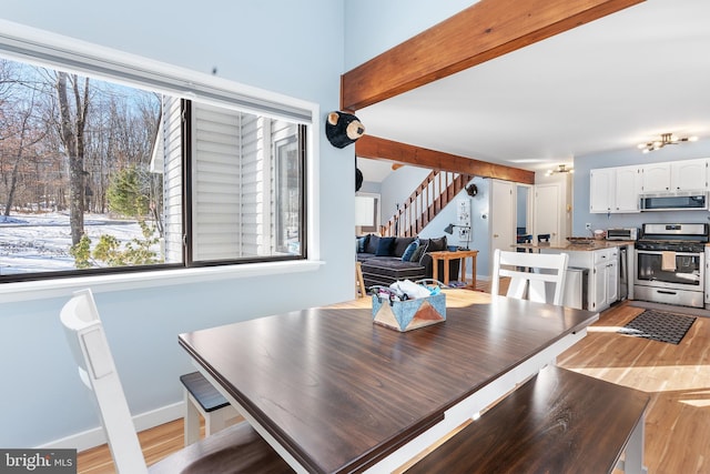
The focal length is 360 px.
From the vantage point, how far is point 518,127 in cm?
452

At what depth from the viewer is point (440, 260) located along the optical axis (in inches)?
254

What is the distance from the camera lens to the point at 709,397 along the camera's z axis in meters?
2.40

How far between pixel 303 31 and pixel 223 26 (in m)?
0.62

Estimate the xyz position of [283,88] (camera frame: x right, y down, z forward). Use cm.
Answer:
(-50, -104, 252)

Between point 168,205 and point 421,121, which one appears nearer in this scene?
point 168,205

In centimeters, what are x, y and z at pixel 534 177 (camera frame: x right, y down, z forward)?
(415, -139, 832)

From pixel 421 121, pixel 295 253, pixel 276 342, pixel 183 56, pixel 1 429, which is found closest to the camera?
pixel 276 342

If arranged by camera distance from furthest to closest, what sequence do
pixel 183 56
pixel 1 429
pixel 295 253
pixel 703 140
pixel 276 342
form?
pixel 703 140, pixel 295 253, pixel 183 56, pixel 1 429, pixel 276 342

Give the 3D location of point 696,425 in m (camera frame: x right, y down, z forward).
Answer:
(1.97, 1.09, 2.07)

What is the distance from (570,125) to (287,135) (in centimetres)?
365

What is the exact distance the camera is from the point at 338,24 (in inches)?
112

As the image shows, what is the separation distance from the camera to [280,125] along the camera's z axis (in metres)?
2.91

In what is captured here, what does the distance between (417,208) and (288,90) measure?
7.01 metres

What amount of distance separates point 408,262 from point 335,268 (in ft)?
11.3

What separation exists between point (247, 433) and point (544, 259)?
5.68 feet

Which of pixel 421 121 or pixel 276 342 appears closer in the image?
pixel 276 342

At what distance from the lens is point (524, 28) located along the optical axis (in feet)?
5.80

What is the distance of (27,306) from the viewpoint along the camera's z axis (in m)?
1.70

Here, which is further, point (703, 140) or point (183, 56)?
point (703, 140)

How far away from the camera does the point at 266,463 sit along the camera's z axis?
3.37 ft

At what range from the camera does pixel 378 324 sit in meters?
1.41

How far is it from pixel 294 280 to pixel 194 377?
1.19 meters
